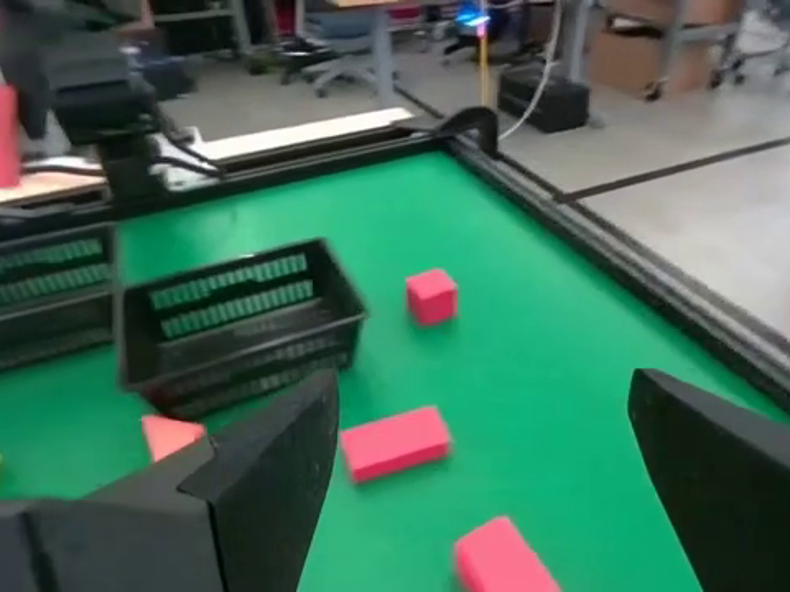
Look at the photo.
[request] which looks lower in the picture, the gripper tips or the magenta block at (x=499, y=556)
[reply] The magenta block at (x=499, y=556)
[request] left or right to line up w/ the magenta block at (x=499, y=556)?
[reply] Right
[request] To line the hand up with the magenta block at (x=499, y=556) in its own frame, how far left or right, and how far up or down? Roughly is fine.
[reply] 2 cm right and 14 cm down
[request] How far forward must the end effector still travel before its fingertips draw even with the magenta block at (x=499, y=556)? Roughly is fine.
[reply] 9 cm
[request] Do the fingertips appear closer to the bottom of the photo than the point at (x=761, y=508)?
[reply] No
